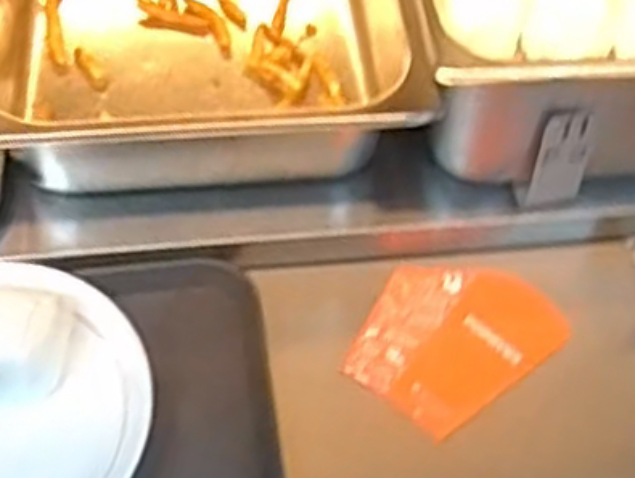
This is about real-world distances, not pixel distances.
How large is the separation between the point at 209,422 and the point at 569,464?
1.224 feet

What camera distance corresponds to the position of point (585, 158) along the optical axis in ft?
2.478

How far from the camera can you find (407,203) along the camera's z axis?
84.1 centimetres

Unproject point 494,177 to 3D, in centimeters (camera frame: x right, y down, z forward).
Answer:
(13.1, -4.6, 78.4)

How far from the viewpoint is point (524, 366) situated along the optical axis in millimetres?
758

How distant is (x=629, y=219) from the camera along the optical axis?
0.833m

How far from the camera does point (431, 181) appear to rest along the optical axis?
834mm

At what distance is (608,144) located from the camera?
29.49 inches

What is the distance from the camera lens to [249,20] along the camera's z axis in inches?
35.24

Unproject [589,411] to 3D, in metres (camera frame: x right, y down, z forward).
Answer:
(0.233, 0.146, 0.926)

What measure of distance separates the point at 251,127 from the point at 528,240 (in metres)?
0.262

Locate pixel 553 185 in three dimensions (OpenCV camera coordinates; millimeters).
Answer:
(172, -39, 771)

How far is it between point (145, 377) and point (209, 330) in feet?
0.220

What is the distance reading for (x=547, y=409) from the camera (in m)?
0.938

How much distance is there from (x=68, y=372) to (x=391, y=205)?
27.9cm

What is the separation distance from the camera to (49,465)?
68.7 cm

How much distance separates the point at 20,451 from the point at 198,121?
0.790 feet

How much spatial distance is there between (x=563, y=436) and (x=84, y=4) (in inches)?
21.82
